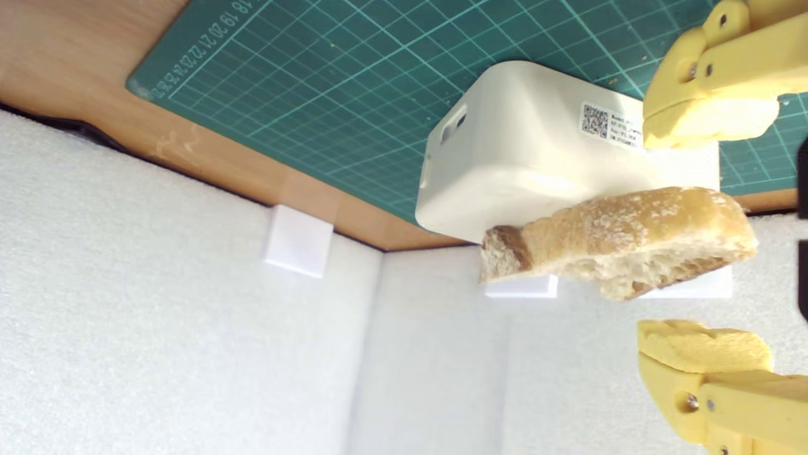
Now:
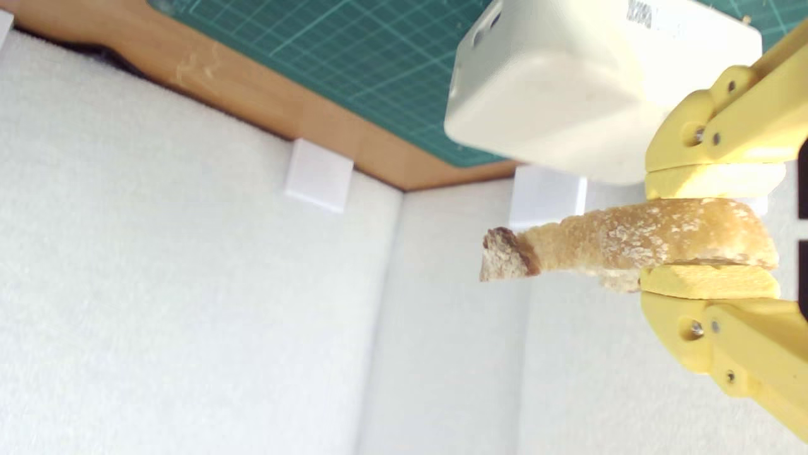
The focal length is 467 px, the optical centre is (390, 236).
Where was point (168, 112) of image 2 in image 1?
[147, 183]
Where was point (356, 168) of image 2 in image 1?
[336, 231]
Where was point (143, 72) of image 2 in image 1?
[123, 145]
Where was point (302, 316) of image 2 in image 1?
[279, 384]
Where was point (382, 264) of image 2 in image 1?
[363, 325]
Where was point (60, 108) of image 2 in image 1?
[37, 183]
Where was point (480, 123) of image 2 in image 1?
[449, 215]
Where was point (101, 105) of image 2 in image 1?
[79, 179]
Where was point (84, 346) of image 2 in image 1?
[52, 425]
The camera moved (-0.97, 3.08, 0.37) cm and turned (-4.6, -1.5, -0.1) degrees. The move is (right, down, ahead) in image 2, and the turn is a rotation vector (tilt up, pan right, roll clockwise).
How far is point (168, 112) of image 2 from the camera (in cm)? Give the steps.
Same point in image 1: (147, 183)
Lens distortion: small
With the camera's turn undone = (147, 183) rotated by (4.6, 1.5, 0.1) degrees = (160, 145)
Disparity in y = 145 − 112 = 33 px
Pixels from centre = 145 − 236 = -91 px
Depth = (focal length × move down − pixels from centre × move ahead) / disparity = (467 × 3.08 − (-91) × 0.37) / 33 = (1438.36 − (-33.67)) / 33 = 1472.03 / 33 = 44.6 cm
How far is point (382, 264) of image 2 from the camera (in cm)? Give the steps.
Same point in image 1: (363, 325)
Lens distortion: small
With the camera's turn undone = (363, 325) rotated by (4.6, 1.5, 0.1) degrees = (375, 287)
Disparity in y = 287 − 264 = 23 px
Pixels from centre = 287 − 236 = 51 px
Depth = (focal length × move down − pixels from centre × move ahead) / disparity = (467 × 3.08 − 51 × 0.37) / 23 = (1438.36 − 18.87) / 23 = 1419.49 / 23 = 61.7 cm
